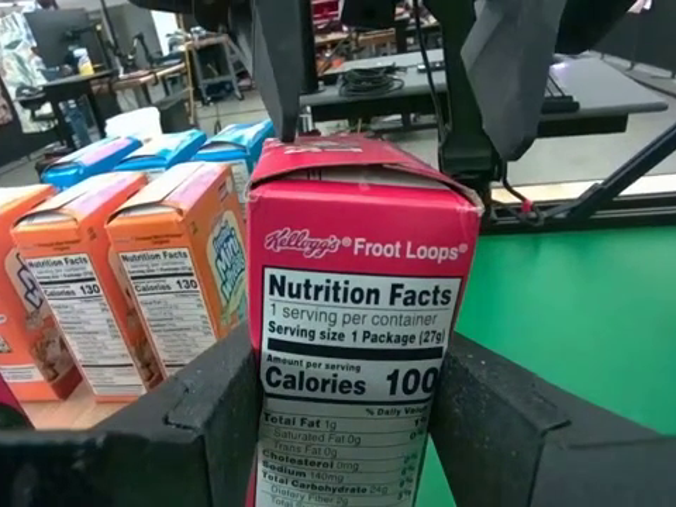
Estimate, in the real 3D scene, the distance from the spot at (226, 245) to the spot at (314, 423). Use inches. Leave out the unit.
6.7
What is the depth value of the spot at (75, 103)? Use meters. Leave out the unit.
4.082
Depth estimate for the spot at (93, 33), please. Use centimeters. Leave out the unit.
389.5
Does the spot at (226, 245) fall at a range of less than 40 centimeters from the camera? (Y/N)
Y
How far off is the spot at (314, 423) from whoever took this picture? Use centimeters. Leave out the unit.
8.9
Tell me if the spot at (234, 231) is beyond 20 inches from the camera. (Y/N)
N
